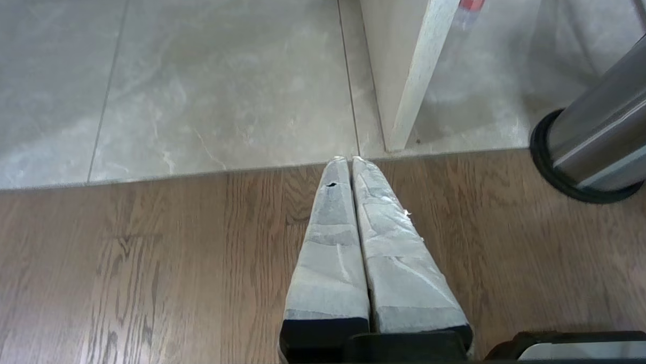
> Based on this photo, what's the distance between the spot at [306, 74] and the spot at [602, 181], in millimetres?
around 676 mm
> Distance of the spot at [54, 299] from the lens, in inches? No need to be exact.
around 26 in
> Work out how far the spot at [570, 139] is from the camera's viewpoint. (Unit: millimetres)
around 681 mm
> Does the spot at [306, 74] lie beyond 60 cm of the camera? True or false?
true
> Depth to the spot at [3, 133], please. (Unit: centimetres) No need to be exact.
around 82 cm
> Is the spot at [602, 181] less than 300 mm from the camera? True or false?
false
